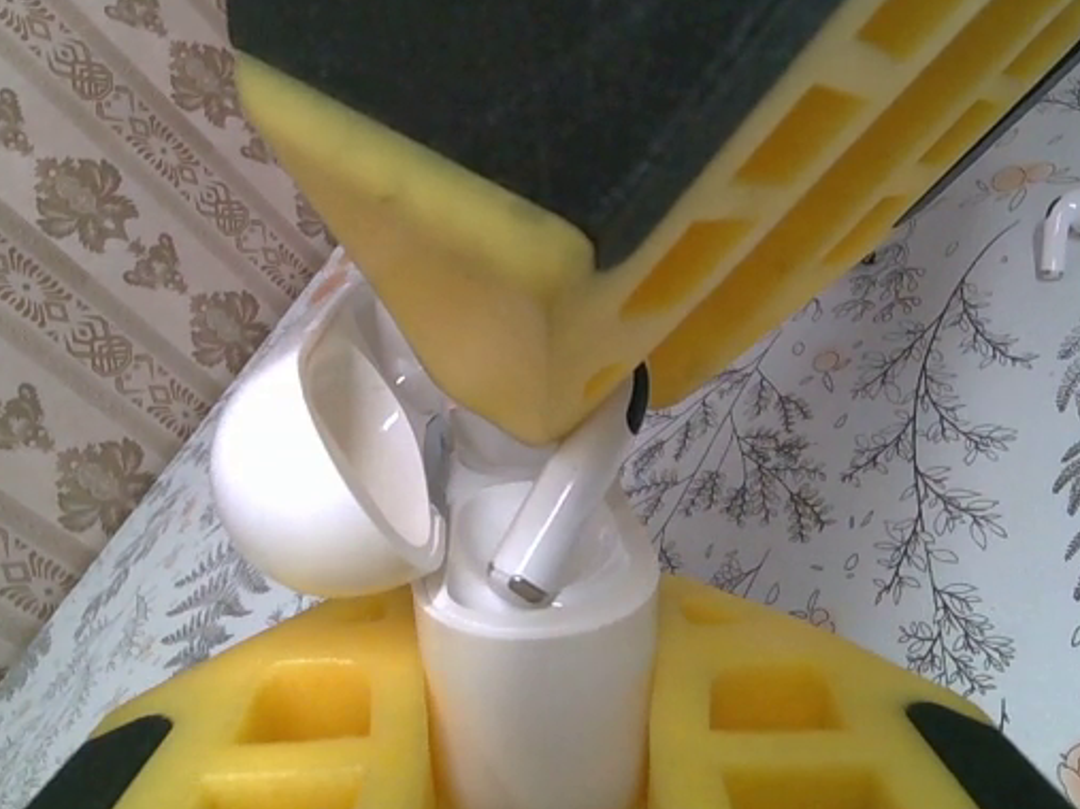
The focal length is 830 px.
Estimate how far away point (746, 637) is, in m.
0.07
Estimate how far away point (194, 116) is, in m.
0.64
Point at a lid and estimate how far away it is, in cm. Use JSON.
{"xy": [324, 482], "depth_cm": 6.1}
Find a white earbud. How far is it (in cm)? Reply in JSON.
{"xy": [537, 548], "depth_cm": 6.7}
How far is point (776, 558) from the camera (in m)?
0.24
